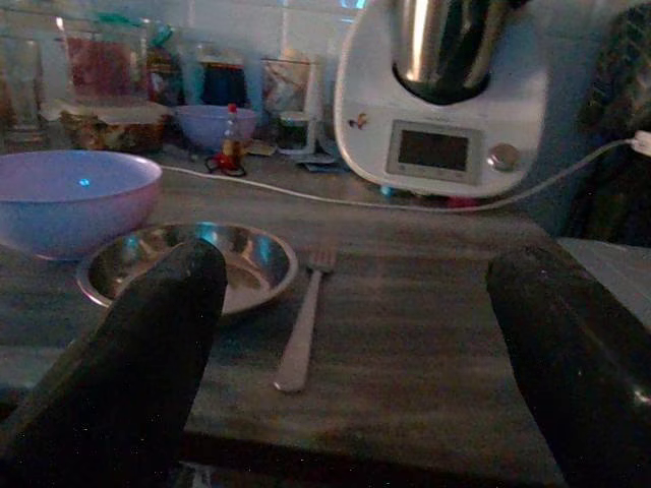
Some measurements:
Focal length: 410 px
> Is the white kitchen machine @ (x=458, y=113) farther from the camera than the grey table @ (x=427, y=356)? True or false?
true
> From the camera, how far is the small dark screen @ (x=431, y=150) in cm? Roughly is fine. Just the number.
55
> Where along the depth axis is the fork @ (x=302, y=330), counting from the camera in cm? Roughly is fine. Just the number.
25
